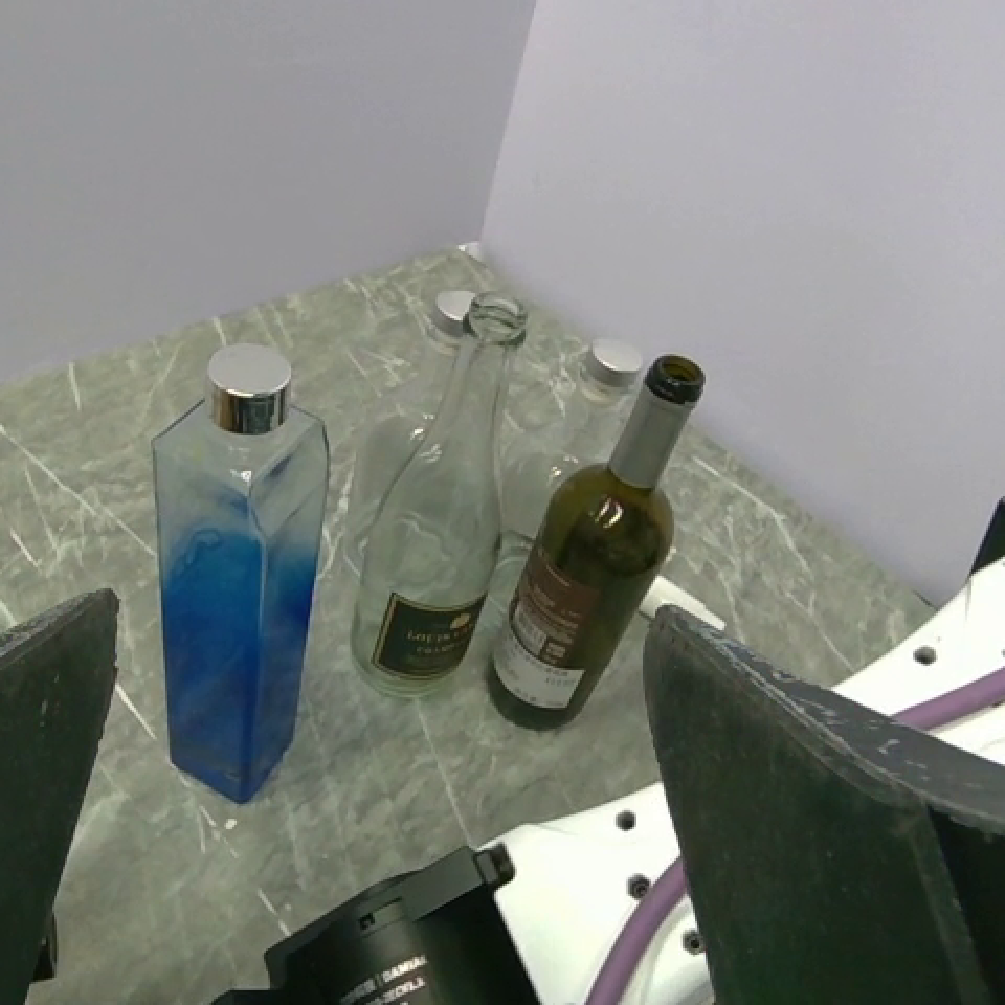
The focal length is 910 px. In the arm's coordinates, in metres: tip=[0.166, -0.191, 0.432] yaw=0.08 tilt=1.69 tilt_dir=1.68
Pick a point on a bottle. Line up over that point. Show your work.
Bottle: pixel (243, 451)
Going straight down, the gripper lands at: (287, 968)
Offset right in the picture ~ -0.042 m
Offset up in the picture ~ 0.184 m
Picture right, in the arm's axes = (cos(yaw), sin(yaw)) = (cos(0.08), sin(0.08)) = (0.997, 0.080)
Picture up, in the arm's axes = (-sin(yaw), cos(yaw)) = (-0.080, 0.997)
Move = offset right * picture right + offset up * picture up = -0.042 * (0.997, 0.080) + 0.184 * (-0.080, 0.997) = (-0.057, 0.180) m
Target = tip + move = (0.166, -0.191) + (-0.057, 0.180) = (0.109, -0.011) m
Distance to move = sqrt((-0.057)**2 + 0.180**2) = 0.189 m
Lined up already (within 0.02 m)? 0.189 >= 0.02, so no
